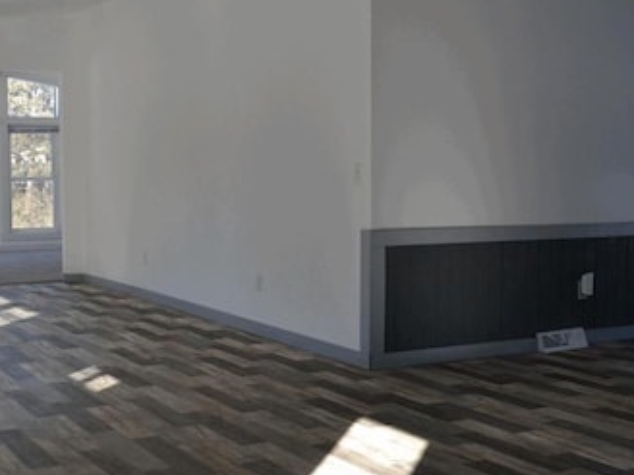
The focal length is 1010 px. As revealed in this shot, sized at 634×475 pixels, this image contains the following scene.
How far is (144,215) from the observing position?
830cm

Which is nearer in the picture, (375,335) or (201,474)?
(201,474)

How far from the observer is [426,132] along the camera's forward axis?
5.83 metres

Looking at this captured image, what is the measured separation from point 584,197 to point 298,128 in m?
1.90

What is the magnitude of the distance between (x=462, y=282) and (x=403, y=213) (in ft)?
2.04

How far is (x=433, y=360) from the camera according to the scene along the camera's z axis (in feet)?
19.5

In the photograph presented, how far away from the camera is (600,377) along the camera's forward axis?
18.7ft

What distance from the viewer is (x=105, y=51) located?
29.3ft

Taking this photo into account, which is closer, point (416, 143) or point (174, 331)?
point (416, 143)

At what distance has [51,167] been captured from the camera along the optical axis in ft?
43.7

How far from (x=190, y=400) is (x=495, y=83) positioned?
2.68 meters

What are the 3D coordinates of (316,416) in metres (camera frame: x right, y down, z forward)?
(-0.01, 0.82, 4.66)

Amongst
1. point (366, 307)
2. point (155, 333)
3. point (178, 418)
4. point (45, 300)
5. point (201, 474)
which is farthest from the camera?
point (45, 300)

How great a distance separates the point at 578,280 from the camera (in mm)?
6619

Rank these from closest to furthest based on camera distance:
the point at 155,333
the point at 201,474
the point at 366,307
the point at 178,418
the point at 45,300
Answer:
the point at 201,474 → the point at 178,418 → the point at 366,307 → the point at 155,333 → the point at 45,300

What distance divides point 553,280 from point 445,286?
887 millimetres

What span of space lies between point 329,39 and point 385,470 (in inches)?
112

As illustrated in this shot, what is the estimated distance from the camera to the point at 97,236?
30.7 feet

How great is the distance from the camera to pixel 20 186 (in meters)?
13.1

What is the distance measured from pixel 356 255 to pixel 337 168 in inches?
21.2

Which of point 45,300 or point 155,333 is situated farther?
point 45,300

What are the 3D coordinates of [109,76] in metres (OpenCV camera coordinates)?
(-1.85, -1.44, 8.89)

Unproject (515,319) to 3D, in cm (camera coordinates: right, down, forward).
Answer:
(120, 50, 631)
